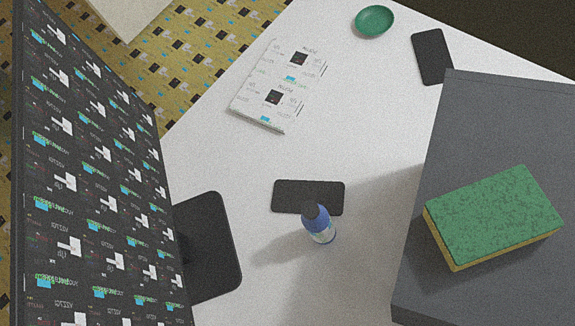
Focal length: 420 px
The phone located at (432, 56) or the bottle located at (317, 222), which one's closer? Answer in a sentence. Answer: The bottle is closest.
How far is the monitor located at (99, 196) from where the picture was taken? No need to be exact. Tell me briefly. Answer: About 578 mm.
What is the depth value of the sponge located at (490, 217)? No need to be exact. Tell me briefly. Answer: About 427 mm.
